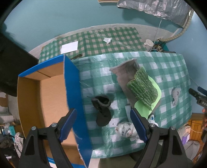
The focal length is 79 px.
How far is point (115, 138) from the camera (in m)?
0.23
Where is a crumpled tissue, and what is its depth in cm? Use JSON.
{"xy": [107, 40], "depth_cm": 65.1}
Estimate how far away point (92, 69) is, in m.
0.27
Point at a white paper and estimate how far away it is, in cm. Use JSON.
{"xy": [69, 47], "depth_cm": 66.9}
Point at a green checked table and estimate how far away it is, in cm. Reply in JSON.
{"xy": [168, 67], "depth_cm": 26.6}
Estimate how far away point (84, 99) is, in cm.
25.5
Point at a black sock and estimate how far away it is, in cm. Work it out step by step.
Location: (102, 111)
Opposite edges: (99, 95), (106, 125)
Span in the image = √((106 − 99)² + (125 − 95)²) = 31 px
Real span ≈ 9.1 cm
Distance = focal length × real span / span in the image = 79 × 9.1 / 31 = 23.2 cm
